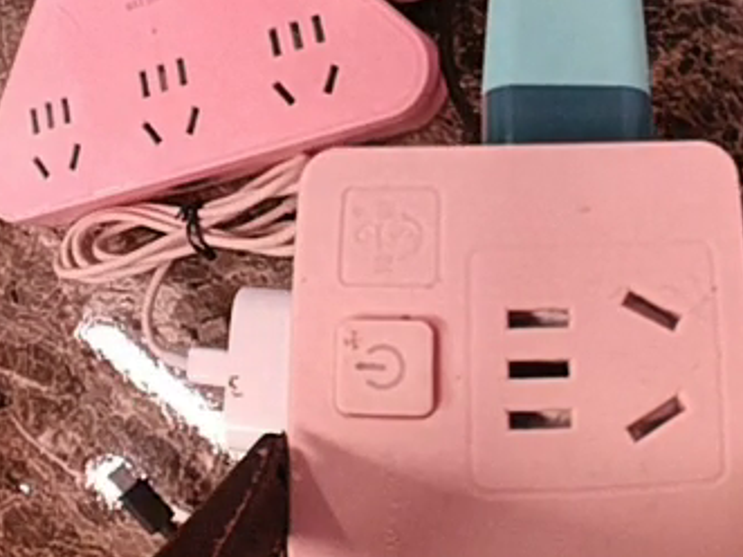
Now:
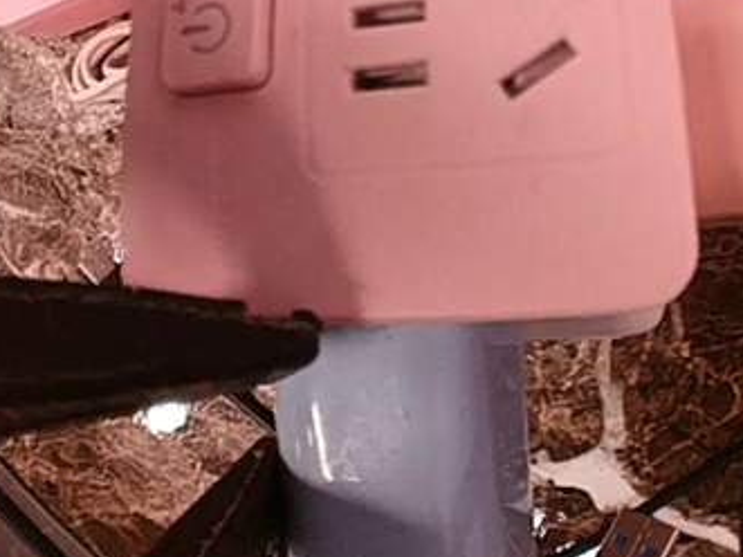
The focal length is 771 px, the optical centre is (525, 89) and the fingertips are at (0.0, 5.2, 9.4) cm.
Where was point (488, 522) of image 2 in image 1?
out of view
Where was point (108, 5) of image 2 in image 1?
[112, 206]
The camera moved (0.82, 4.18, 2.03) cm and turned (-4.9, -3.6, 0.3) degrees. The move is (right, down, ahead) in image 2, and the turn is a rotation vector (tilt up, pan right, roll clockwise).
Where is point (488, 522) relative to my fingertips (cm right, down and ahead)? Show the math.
In image 1: out of view, so can't triangulate
Depth ≈ 7.8 cm
Right of the camera ≈ -0.4 cm
Down from the camera ≈ 4.9 cm
Offset = (right, down, depth) - fingertips = (-0.4, 4.9, 7.8) - (0.0, 5.2, 9.4) = (-0.4, -0.3, -1.6) cm
Between the fingers? yes
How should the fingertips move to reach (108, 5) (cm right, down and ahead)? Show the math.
In image 1: (112, 206)
Lens distortion: too large to triangulate
Depth ≈ 19.8 cm
Right of the camera ≈ -11.9 cm
Down from the camera ≈ -2.4 cm
Offset = (right, down, depth) - fingertips = (-11.9, -2.4, 19.8) - (0.0, 5.2, 9.4) = (-11.9, -7.6, 10.4) cm
Between the fingers? no
